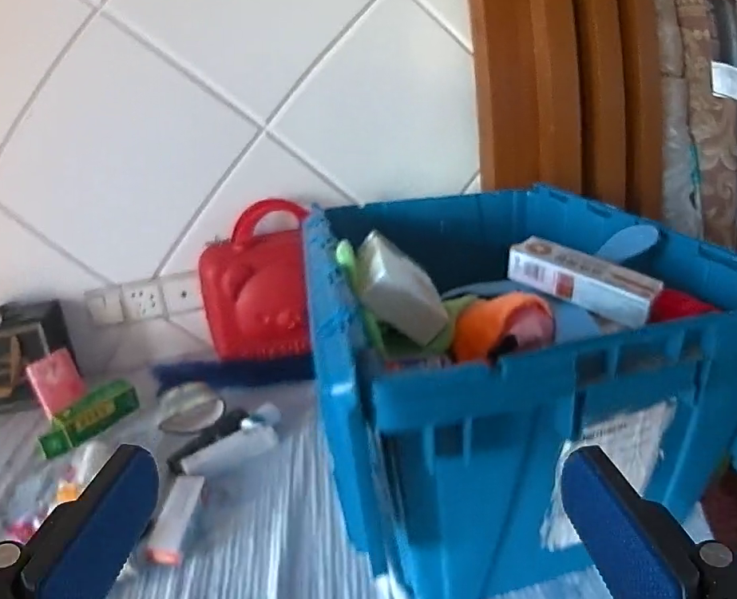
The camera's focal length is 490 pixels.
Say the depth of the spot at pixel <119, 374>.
approximately 92 centimetres
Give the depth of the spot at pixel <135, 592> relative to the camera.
approximately 43 centimetres
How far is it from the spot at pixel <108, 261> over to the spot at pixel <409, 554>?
approximately 81 centimetres
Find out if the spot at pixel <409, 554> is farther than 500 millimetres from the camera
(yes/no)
no
